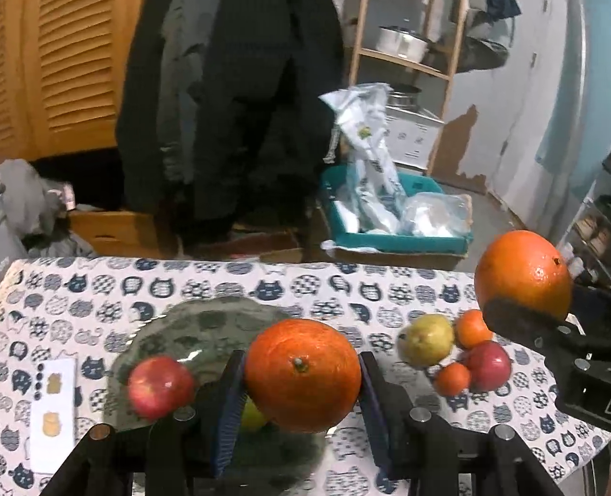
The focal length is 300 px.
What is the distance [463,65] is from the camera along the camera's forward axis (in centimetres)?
70.6

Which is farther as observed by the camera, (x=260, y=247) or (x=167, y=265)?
(x=260, y=247)

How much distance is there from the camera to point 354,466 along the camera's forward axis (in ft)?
0.743

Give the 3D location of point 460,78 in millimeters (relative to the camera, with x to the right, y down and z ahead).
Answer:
(876, -994, 1310)

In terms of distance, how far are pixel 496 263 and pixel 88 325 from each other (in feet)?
1.491

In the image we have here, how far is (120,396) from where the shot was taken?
0.237 meters

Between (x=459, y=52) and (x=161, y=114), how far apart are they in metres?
0.791

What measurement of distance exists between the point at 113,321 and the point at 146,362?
134mm

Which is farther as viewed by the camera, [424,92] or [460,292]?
[424,92]

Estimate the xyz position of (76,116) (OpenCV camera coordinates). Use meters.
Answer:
(-0.572, -0.357, 0.523)

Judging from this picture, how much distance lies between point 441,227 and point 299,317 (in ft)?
1.497

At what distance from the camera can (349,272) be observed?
1.434ft

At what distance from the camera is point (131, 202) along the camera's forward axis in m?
0.593

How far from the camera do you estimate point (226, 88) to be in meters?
0.454

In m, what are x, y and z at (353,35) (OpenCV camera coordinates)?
(0.167, -0.748, 0.819)

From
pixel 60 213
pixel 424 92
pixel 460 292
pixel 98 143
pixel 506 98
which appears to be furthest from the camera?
pixel 506 98

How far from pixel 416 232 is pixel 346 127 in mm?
276

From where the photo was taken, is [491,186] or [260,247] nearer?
[260,247]

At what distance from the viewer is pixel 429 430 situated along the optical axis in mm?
64

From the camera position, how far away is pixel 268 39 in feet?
1.465

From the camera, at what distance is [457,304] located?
1.448 feet

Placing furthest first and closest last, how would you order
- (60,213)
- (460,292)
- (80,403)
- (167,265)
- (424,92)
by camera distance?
(424,92), (60,213), (460,292), (167,265), (80,403)

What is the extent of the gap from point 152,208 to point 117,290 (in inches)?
16.97
